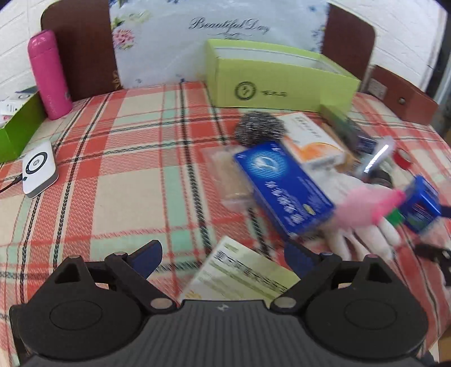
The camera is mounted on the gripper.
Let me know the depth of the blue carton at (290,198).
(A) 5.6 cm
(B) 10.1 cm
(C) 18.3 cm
(C)
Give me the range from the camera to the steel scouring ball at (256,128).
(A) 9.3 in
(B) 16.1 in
(A)
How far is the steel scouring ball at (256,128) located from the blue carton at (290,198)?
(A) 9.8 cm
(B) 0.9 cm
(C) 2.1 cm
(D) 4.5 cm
(A)
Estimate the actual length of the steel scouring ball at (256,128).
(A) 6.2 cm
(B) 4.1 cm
(A)
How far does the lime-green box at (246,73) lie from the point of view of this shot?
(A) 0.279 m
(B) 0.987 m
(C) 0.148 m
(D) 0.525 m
(A)
